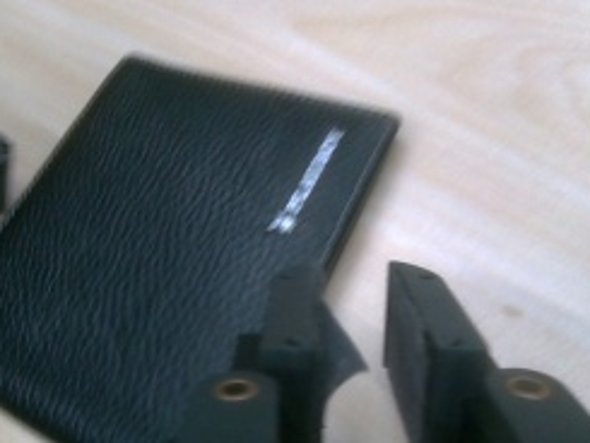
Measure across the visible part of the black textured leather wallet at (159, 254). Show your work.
True size ≈ 11.5 cm
Edge pixels: (35, 424), (278, 92)
Size in the image = √((278 - 35)² + (424 - 92)²) = 411 px
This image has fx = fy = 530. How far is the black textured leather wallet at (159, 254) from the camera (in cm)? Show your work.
Distance from the camera = focal length × true size / size in the image = 530 × 11.5 / 411 = 14.8 cm
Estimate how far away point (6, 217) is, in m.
0.168
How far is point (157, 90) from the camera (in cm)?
17.2
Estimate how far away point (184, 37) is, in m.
0.188
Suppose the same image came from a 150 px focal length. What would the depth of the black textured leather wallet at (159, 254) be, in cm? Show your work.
Distance from the camera = focal length × true size / size in the image = 150 × 11.5 / 411 = 4.2 cm
